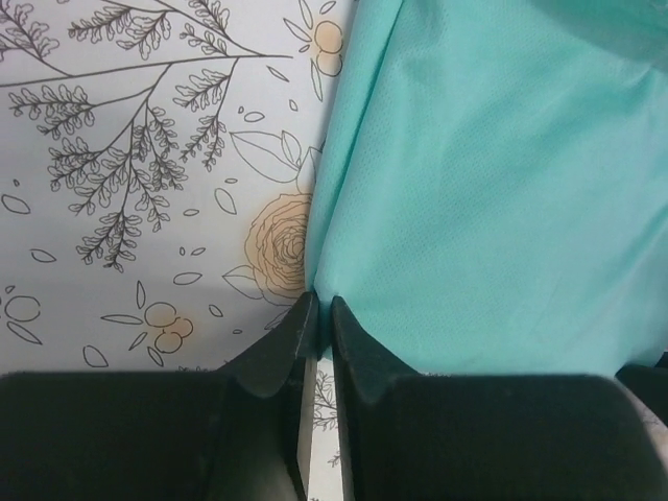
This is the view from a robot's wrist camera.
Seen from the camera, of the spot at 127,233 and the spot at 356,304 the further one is the spot at 356,304.
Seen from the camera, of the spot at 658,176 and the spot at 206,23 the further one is the spot at 658,176.
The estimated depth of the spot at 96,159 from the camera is 0.116 meters.
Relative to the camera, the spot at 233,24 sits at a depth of 0.124 meters.
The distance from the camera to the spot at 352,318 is 0.115 meters.
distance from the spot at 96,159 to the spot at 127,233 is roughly 0.023 meters
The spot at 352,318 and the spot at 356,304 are 0.041 meters apart.
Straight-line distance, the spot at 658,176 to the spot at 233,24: 0.217 meters.
